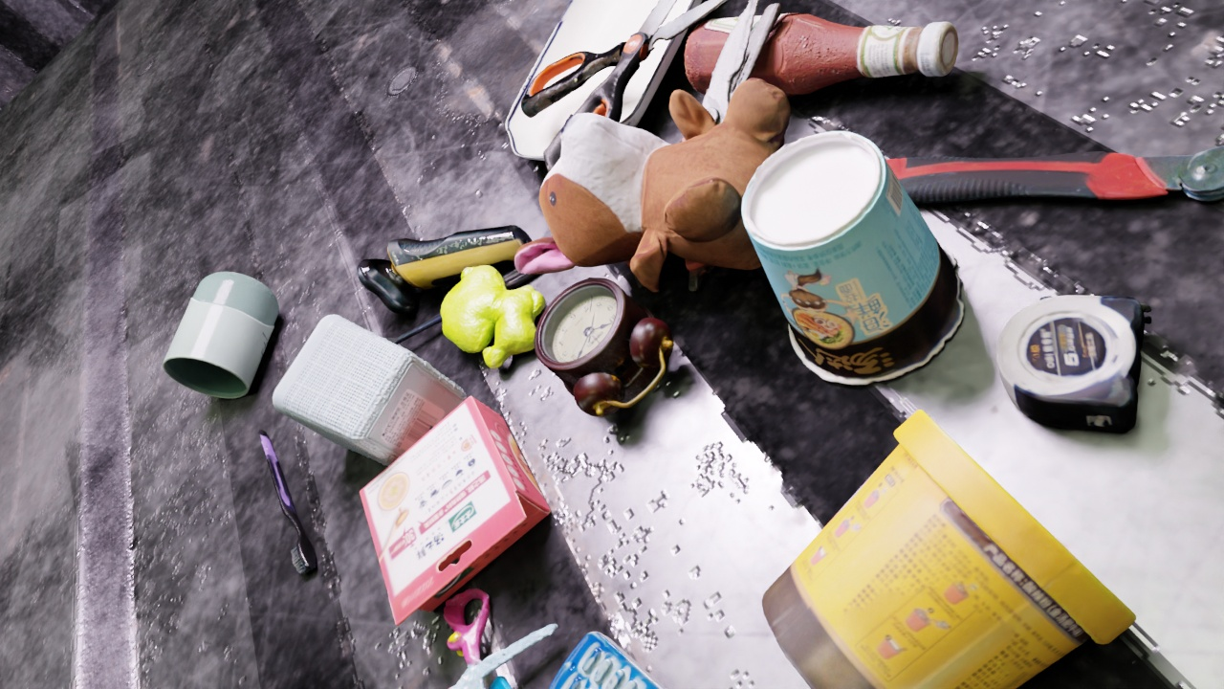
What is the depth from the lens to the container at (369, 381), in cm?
69.0
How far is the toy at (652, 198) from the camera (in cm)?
58.5
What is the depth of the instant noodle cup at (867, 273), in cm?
50.0
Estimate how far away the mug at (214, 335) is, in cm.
88.7
